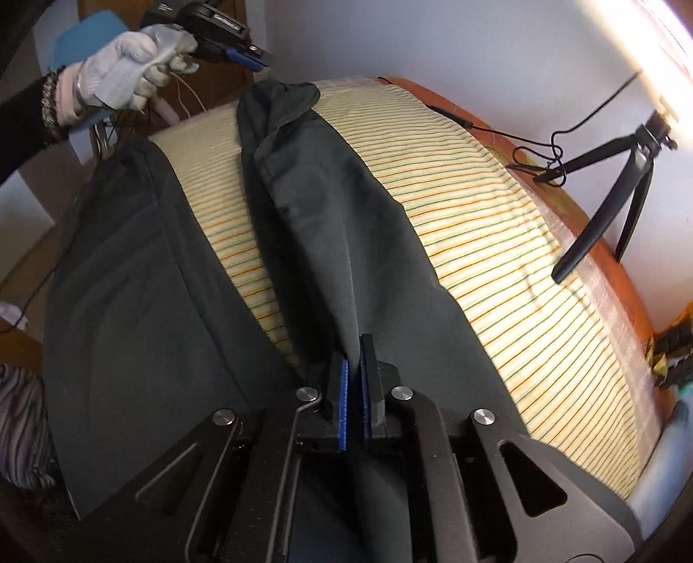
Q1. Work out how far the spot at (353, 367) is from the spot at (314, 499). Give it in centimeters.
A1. 7.6 centimeters.

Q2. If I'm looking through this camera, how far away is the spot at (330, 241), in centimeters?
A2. 14.7 centimeters.

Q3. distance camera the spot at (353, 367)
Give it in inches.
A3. 4.2 inches.

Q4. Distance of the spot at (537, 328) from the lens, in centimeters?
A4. 14.9 centimeters.

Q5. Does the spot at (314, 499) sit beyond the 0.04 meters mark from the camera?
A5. Yep.

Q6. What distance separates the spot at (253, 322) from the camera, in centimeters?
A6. 14.5 centimeters.

